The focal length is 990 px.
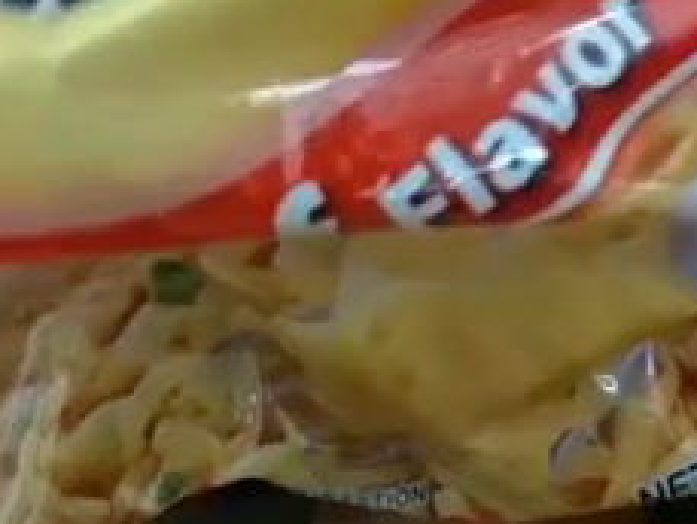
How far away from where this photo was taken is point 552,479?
3.18 inches

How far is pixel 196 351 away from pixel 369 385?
1.4 cm

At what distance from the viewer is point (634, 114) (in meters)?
0.07

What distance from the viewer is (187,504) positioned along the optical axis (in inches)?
3.31

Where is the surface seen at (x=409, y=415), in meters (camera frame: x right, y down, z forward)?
(0.005, 0.012, 0.077)

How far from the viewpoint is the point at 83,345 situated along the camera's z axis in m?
0.08

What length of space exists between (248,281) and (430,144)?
17 mm

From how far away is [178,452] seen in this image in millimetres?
82

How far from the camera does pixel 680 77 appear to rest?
0.217 ft

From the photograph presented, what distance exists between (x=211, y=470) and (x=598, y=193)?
40 mm

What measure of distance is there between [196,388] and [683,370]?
40mm

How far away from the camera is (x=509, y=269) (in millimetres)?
71

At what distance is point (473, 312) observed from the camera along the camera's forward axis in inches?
2.87

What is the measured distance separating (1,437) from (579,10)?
5.7 cm

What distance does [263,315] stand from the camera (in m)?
0.07

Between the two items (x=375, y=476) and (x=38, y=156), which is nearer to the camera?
(x=38, y=156)

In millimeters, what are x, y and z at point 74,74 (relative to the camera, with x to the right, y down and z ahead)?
(-17, -12, 64)

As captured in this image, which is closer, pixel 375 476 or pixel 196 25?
pixel 196 25

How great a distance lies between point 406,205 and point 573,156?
0.01 m

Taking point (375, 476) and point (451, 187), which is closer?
point (451, 187)

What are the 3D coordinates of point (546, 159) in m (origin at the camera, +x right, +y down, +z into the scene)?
(0.013, -0.007, 0.065)
